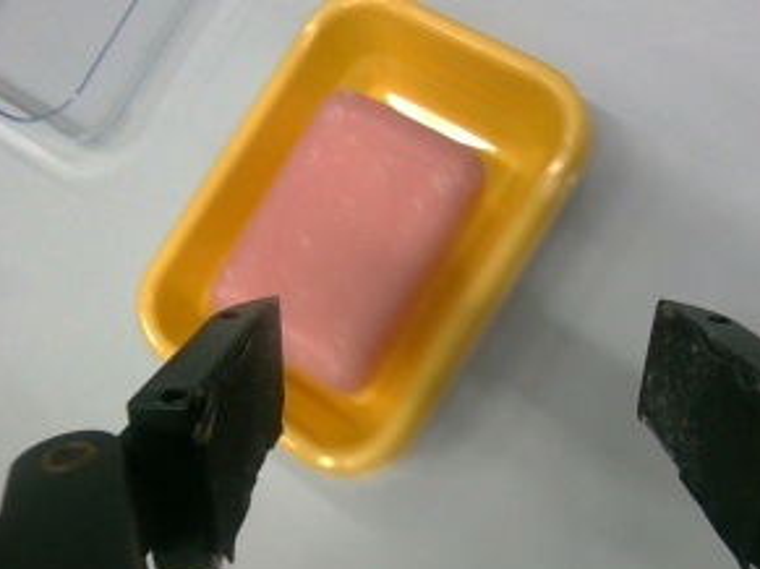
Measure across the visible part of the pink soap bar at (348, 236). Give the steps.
Real size ≈ 5.0 cm
Edge pixels: (271, 188), (419, 280)
Apparent size = sqrt((419 - 271)^2 + (280 - 188)^2) = 174 px
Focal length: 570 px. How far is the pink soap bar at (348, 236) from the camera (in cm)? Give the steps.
Depth = focal length * real size / apparent size = 570 * 5.0 / 174 = 16.4 cm
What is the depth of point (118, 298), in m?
0.21
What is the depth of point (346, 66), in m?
0.18
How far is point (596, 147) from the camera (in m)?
0.19
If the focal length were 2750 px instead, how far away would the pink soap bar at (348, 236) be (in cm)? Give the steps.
Depth = focal length * real size / apparent size = 2750 * 5.0 / 174 = 79.0 cm
